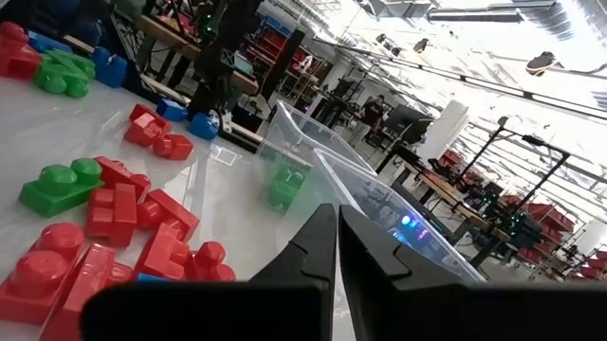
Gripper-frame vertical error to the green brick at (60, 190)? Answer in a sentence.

It's 6.2 centimetres down in the gripper's frame.

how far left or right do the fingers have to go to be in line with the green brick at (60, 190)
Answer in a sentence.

I'd say 23.7 centimetres left.

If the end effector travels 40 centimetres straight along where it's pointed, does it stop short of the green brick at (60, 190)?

No

